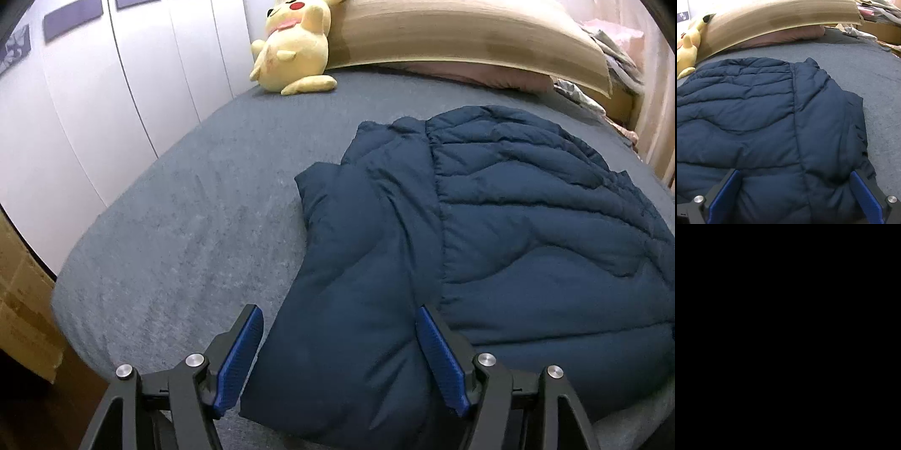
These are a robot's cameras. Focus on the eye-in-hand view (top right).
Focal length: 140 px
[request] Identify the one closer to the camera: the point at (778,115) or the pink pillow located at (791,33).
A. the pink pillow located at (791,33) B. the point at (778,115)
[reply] B. the point at (778,115)
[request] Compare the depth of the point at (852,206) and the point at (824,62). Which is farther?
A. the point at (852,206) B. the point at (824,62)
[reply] B. the point at (824,62)
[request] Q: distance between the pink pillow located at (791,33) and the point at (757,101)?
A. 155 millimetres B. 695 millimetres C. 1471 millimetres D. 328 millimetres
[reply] B. 695 millimetres
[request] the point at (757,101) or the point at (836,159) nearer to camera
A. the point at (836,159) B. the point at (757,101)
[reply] A. the point at (836,159)
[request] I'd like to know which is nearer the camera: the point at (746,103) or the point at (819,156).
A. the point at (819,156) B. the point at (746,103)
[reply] A. the point at (819,156)
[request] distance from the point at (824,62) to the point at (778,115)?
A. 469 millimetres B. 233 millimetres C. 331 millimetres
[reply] C. 331 millimetres
